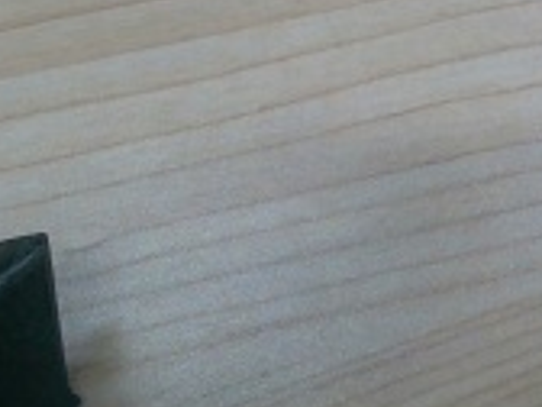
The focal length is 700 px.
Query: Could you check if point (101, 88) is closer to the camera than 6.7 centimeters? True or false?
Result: False
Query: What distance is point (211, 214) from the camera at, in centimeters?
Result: 10.7 centimeters
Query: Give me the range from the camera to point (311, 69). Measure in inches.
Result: 4.7 inches
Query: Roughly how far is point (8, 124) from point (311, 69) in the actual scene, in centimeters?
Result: 5.0 centimeters
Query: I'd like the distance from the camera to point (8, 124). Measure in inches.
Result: 4.6 inches
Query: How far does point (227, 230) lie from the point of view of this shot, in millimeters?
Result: 105 millimeters
